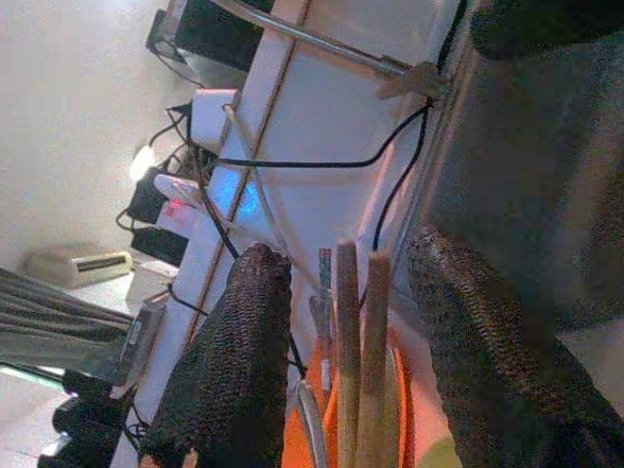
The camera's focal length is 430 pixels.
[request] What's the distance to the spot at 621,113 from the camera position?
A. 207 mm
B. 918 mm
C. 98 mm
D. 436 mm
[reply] D. 436 mm
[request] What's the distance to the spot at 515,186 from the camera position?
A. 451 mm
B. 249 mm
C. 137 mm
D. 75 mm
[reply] A. 451 mm
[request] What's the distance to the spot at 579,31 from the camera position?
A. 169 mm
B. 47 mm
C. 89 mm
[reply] C. 89 mm
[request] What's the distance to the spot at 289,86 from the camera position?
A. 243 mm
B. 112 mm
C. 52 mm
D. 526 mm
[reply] D. 526 mm
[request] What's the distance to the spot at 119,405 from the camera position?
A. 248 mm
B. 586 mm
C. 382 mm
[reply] B. 586 mm
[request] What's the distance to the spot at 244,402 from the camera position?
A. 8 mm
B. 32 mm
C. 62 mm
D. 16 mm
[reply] C. 62 mm
